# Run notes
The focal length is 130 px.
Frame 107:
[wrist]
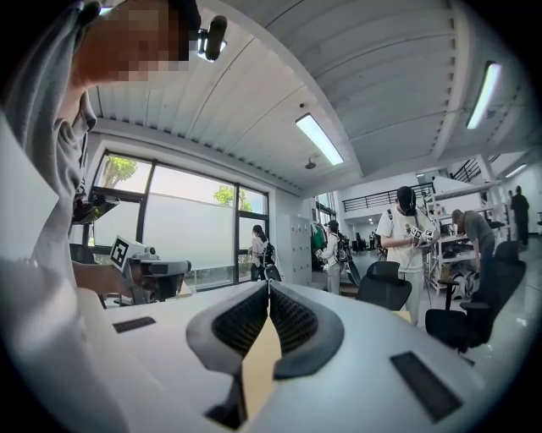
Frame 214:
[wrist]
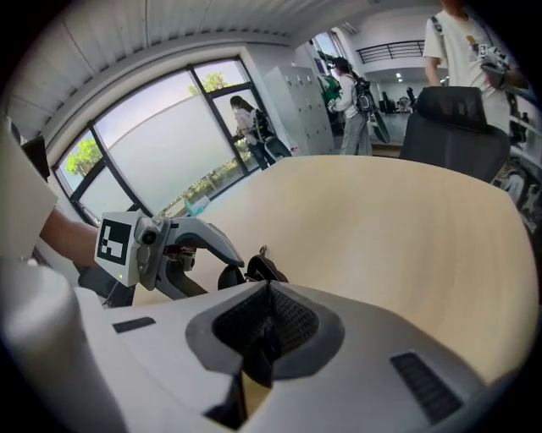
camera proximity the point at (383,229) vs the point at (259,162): point at (383,229)
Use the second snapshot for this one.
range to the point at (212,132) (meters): 1.71
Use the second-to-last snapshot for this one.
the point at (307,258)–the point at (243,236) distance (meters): 1.65
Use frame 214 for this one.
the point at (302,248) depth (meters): 0.23
